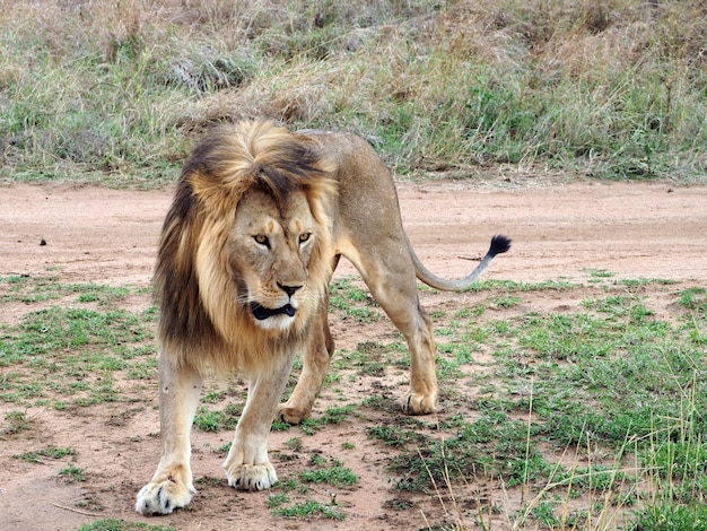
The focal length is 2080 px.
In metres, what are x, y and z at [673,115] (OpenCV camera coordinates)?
(2.86, -1.34, 18.59)

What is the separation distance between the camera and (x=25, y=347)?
9586mm

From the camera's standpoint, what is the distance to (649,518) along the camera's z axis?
6098 mm

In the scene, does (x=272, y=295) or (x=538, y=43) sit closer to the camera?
(x=272, y=295)

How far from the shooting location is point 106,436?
7797 mm

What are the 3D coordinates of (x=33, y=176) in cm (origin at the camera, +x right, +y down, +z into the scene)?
(-250, -69, 1628)

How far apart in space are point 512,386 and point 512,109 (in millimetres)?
9546

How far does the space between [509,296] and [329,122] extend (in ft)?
21.5

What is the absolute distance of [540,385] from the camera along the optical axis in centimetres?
896

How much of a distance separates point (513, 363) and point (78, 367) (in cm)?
197

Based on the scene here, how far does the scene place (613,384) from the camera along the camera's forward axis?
8.80 metres

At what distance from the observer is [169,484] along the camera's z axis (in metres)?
6.36

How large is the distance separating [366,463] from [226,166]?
1.59m

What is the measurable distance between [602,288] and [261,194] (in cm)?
555

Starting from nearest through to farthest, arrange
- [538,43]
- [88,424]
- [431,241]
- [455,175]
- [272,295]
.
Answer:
[272,295] < [88,424] < [431,241] < [455,175] < [538,43]

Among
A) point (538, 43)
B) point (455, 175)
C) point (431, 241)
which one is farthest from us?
point (538, 43)

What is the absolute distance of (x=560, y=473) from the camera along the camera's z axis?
22.2 feet

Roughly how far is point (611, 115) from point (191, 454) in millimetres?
11575

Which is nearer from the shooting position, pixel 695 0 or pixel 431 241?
pixel 431 241

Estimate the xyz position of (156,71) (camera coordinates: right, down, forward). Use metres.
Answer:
(-1.80, -1.77, 19.02)

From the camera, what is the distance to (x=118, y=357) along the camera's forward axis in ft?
31.3

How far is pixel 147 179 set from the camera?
16.3 metres

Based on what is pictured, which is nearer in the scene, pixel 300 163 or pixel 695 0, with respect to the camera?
pixel 300 163
